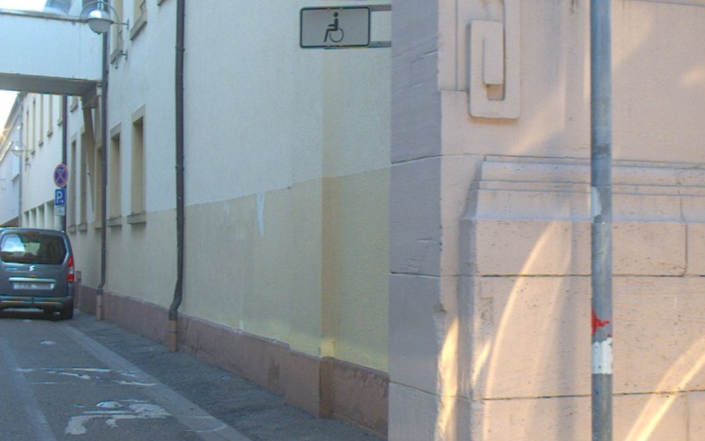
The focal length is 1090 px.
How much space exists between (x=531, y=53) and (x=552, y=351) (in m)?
0.87

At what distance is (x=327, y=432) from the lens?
24.0 feet

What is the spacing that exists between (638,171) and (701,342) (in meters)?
0.55

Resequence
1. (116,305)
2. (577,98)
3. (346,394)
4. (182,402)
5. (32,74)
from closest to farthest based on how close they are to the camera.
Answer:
(577,98), (346,394), (182,402), (116,305), (32,74)

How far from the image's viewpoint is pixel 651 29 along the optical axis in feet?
11.5

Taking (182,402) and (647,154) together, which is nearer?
(647,154)

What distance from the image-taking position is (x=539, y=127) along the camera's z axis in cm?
337

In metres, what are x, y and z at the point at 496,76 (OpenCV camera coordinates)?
(0.44, -0.42, 3.33)

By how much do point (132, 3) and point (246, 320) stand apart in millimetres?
9269

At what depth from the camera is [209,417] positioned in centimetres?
835

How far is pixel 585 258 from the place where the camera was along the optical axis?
10.8 feet

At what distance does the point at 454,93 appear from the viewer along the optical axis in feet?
10.8

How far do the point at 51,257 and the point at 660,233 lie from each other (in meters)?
19.8

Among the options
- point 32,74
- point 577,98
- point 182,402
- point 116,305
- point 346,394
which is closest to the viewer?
point 577,98

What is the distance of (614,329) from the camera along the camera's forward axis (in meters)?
3.04

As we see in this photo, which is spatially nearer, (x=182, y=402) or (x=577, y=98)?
(x=577, y=98)

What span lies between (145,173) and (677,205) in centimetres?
1536

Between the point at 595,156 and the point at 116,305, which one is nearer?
the point at 595,156

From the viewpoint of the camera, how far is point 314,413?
810cm

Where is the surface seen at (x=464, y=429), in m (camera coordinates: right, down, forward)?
(0.34, 0.60, 3.27)

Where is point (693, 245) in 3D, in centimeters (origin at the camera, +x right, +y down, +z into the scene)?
(107, 7, 342)

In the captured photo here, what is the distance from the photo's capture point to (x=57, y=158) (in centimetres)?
3280

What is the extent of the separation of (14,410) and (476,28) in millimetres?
6126
